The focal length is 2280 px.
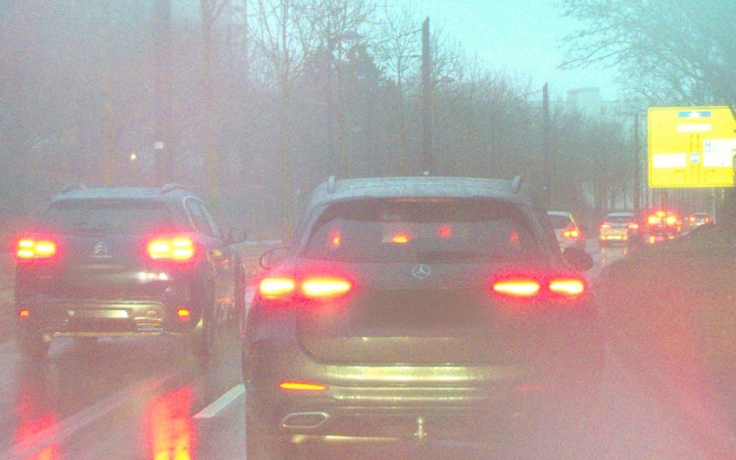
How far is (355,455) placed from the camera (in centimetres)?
1088

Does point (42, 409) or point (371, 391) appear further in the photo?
point (42, 409)

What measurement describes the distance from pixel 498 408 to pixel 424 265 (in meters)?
0.76

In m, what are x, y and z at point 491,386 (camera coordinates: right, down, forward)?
(0.58, 0.74, 10.78)

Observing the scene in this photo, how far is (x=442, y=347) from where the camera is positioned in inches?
427

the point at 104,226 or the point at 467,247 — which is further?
the point at 104,226

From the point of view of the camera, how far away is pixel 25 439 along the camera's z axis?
2068cm

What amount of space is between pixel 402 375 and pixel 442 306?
38 centimetres

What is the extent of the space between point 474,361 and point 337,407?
68cm

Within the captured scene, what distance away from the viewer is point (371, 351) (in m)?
10.9

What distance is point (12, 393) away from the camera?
2067 cm

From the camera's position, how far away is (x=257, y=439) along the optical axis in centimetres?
1088

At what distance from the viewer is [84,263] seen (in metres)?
20.7

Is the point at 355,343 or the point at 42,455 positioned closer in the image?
the point at 355,343

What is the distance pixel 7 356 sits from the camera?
20.6 m

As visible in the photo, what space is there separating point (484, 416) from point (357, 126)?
150 centimetres

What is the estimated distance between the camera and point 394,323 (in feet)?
35.7

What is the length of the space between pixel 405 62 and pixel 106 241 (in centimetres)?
1017

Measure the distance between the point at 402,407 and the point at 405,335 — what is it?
338mm

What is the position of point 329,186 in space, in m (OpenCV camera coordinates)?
(-0.18, -0.21, 10.89)

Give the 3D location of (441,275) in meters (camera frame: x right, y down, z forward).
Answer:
(0.35, 0.22, 10.88)
